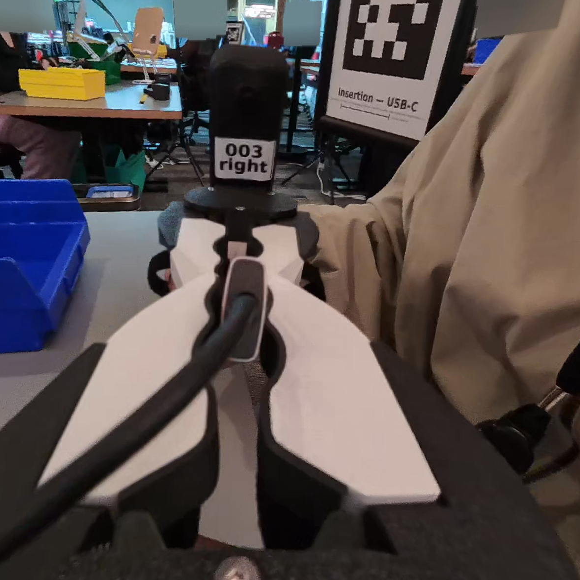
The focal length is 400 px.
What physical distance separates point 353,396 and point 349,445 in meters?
0.012

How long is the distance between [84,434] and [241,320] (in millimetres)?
37

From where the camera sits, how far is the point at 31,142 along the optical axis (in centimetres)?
183.9

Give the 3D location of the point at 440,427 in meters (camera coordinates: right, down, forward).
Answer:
(0.027, 0.026, 0.076)

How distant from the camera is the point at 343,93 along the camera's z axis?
629 mm

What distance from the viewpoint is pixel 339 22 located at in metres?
0.601

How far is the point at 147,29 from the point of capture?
2.266 metres

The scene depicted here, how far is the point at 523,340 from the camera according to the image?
10.53 inches

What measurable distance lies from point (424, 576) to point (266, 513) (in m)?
0.225

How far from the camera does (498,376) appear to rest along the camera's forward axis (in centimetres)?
29.8

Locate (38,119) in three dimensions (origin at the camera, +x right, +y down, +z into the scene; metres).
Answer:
(-1.026, -0.689, 1.540)

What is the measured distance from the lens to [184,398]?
0.069 m

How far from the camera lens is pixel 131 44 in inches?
98.59

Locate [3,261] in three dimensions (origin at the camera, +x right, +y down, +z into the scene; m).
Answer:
(-0.220, -0.021, 0.282)

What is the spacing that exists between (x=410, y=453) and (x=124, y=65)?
299.0 cm

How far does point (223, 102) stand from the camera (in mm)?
234

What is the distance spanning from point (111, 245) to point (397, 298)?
398 mm
